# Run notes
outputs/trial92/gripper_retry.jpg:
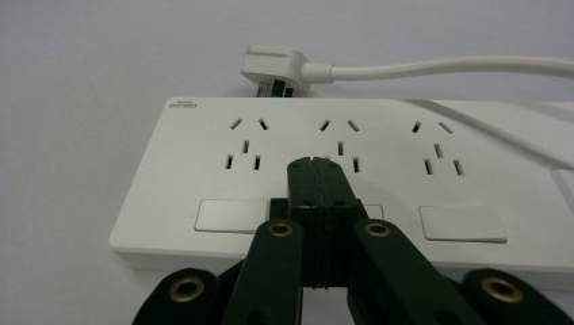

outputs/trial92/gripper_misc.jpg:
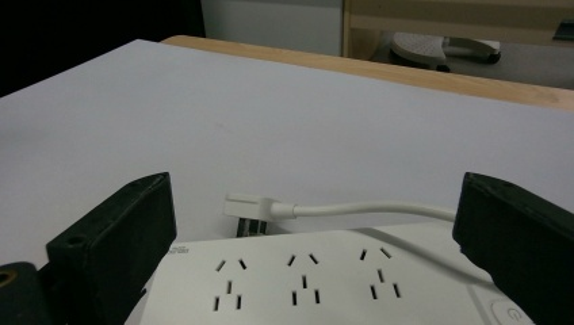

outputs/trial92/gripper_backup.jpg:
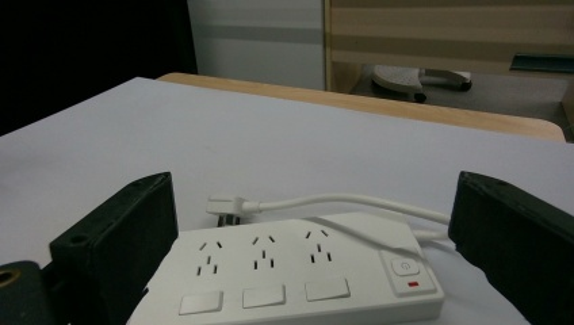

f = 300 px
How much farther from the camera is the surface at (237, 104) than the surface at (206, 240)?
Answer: 27.0 cm
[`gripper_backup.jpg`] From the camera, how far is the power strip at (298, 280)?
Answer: 21.0 cm
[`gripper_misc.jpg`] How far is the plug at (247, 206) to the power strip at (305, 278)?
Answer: 6.1 cm
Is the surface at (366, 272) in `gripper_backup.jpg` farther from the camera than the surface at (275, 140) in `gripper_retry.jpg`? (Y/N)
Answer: Y
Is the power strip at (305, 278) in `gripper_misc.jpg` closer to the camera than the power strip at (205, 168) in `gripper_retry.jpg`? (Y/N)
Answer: N
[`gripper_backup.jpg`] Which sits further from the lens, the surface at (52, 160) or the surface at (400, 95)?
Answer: the surface at (400, 95)
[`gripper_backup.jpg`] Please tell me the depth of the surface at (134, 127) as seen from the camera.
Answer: 48.1 cm
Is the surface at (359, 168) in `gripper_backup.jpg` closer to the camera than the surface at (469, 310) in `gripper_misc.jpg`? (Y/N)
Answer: N
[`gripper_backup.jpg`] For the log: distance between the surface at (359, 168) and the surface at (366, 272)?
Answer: 15.3 cm
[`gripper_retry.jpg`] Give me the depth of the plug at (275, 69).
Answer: 15.6 cm
